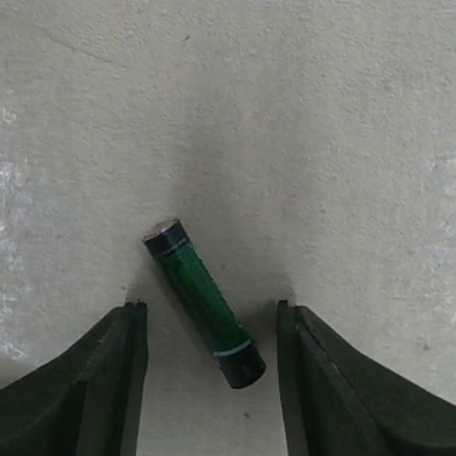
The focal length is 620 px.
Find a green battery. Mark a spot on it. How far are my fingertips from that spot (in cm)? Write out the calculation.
Where the fingertips would meet: at (212, 301), depth ≈ 14.8 cm
Green battery: at (228, 339), depth ≈ 14.5 cm
Ahead = object depth − fingertip depth = 14.5 − 14.8 = -0.3 cm
Right of the fingertips ≈ 0.4 cm
Down from the fingertips ≈ 0.8 cm
Distance = √(ahead² + right² + down²) = √((-0.3)² + 0.4² + 0.8²) = 0.9 cm
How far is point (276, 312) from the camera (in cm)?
14.9
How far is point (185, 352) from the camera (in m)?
0.155
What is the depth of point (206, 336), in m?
0.146
